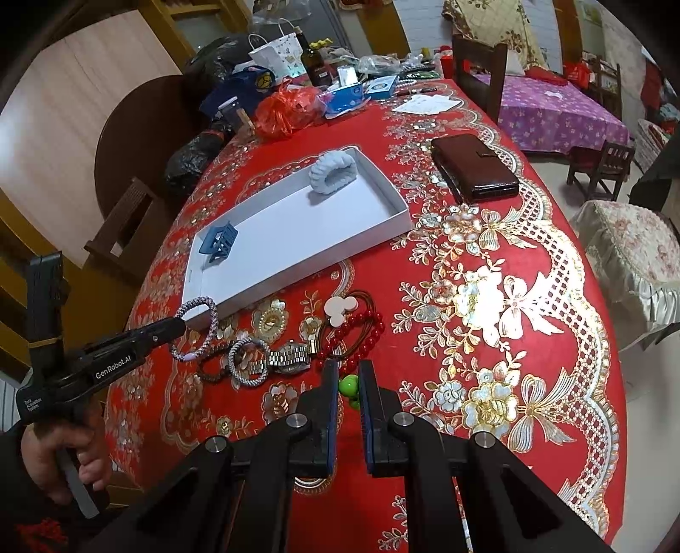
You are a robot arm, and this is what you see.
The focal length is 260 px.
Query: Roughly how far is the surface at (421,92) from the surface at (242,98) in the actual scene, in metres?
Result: approx. 0.600m
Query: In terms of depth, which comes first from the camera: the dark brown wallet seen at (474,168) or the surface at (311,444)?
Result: the surface at (311,444)
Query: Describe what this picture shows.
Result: Black grippers reach over a table with a red and gold floral cloth, which holds a white tray, bracelets, hair ties, a watch, a dark brown wallet and a clutter of bags and boxes at the far end.
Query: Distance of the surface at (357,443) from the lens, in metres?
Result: approx. 0.207m
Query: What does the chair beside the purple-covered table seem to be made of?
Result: It seems to be made of dark wood.
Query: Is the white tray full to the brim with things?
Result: No, it's mostly empty.
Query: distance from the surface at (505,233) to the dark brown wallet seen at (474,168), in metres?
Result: approx. 0.113m
